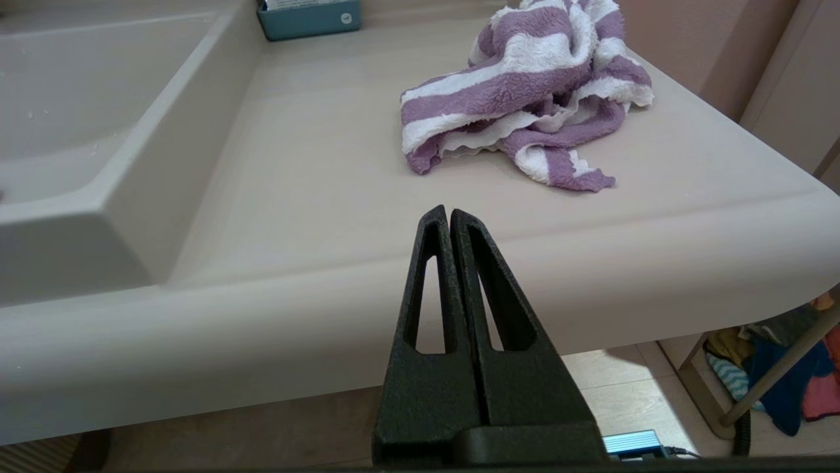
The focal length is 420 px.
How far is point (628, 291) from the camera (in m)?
0.23
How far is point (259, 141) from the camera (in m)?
0.32
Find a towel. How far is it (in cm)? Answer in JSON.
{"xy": [525, 98], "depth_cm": 26.5}
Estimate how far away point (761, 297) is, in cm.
24.7
